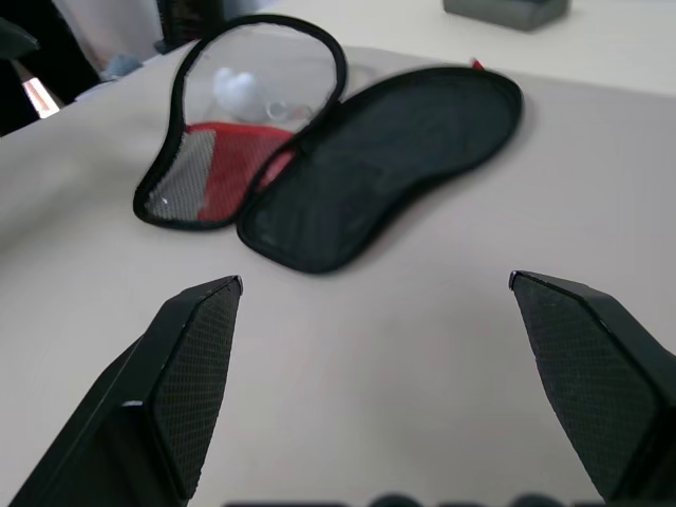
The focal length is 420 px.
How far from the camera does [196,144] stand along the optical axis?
41.1cm

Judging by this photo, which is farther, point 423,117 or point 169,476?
point 423,117

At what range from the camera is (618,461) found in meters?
0.066

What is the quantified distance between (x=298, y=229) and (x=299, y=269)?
37 millimetres

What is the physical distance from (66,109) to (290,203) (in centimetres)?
52.5

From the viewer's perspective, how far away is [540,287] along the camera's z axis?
9.2cm

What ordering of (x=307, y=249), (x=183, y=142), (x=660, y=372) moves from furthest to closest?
(x=183, y=142) > (x=307, y=249) > (x=660, y=372)

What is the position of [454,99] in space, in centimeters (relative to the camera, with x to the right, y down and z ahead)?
(10.7, -13.3, 36.2)

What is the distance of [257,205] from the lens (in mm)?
336

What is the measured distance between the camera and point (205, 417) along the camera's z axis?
7.8 cm

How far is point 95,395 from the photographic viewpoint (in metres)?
0.061

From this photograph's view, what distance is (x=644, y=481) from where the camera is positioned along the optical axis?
0.201ft

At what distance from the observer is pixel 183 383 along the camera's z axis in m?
0.068

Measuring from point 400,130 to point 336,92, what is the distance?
0.275 ft

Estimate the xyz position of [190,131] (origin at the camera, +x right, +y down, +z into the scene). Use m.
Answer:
(-0.143, -0.124, 0.423)

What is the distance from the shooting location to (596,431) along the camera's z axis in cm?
7.1

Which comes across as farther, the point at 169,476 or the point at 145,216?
the point at 145,216

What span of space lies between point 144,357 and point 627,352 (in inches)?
2.96

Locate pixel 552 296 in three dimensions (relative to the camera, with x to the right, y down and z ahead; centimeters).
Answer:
(4.5, 0.9, 8.6)

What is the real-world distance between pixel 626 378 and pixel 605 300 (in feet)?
0.057

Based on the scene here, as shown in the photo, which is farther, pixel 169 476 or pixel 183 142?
pixel 183 142

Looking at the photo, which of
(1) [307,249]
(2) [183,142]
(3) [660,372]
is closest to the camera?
(3) [660,372]

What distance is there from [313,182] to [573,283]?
26.5 cm
